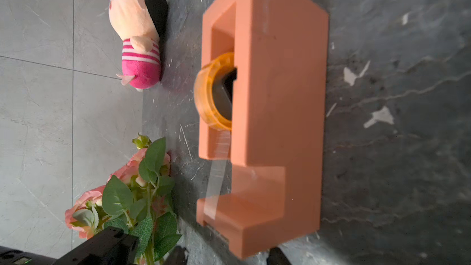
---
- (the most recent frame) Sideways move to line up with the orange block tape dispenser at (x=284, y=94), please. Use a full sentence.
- The left-right offset of the orange block tape dispenser at (x=284, y=94) with respect to the end effector is 2.4 cm right.
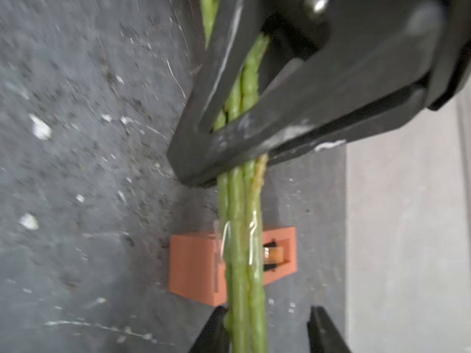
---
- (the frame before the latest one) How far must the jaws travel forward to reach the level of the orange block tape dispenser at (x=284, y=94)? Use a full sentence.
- The fingertips would come level with the orange block tape dispenser at (x=284, y=94) after a forward move of 2.4 cm.
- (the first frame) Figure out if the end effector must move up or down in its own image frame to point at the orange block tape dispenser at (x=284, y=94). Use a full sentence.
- Seen from the hand camera, aiming at the orange block tape dispenser at (x=284, y=94) calls for a shift up.
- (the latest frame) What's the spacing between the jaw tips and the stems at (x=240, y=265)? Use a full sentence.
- The distance separating the stems at (x=240, y=265) from the fingertips is 2.9 cm.
